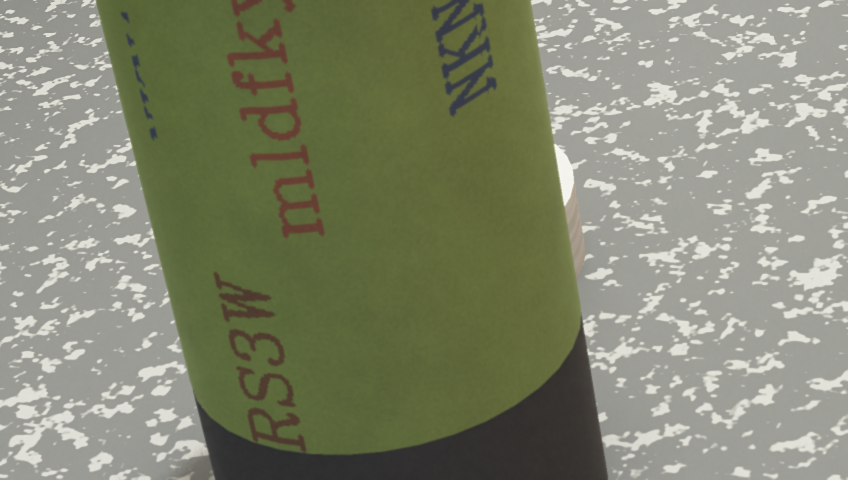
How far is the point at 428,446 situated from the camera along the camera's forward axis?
53.2 centimetres

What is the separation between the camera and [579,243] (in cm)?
64.7

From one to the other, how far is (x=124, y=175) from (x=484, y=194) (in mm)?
222

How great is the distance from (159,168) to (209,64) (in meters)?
0.031

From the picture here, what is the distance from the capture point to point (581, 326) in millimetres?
559

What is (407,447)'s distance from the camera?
53.2cm

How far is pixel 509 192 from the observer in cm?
52.0

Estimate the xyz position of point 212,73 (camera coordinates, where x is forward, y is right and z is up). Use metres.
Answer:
(0.495, -0.036, 0.028)

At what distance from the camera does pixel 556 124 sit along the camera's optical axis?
70.7cm

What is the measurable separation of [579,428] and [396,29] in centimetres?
10.2

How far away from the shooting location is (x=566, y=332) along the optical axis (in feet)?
1.794

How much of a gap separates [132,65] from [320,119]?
0.037 meters

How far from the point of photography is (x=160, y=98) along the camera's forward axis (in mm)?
506

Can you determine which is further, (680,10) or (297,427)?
(680,10)

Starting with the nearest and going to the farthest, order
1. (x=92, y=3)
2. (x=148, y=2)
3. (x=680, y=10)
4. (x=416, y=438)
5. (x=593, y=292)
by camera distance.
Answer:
(x=148, y=2) < (x=416, y=438) < (x=593, y=292) < (x=680, y=10) < (x=92, y=3)

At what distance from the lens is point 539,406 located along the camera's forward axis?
0.542m

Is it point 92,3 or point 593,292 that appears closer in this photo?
point 593,292

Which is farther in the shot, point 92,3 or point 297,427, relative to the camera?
point 92,3

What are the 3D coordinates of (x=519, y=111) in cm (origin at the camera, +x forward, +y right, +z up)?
(51.9, 1.7, 2.3)

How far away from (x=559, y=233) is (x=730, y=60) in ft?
0.625

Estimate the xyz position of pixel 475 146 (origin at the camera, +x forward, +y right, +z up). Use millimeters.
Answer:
(510, 9, 16)

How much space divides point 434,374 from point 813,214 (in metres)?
0.156

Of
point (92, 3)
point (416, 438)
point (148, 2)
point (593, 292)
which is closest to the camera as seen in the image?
point (148, 2)
